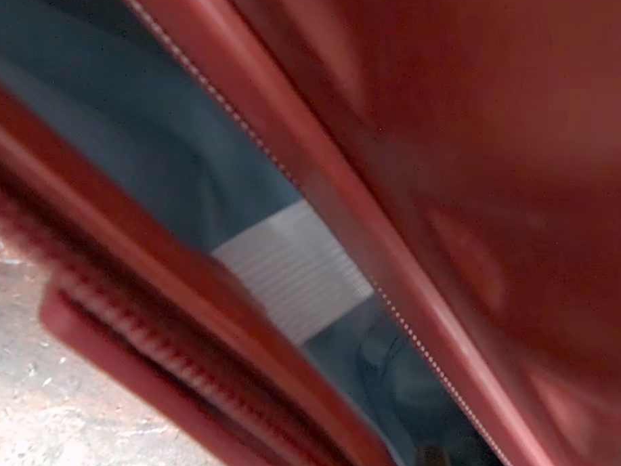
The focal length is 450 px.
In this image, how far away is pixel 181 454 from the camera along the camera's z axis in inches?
7.48

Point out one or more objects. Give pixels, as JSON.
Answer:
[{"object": "white strap", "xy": [290, 270]}]

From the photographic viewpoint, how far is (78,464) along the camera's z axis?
0.18 meters

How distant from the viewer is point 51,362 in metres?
0.17

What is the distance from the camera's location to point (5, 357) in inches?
6.37
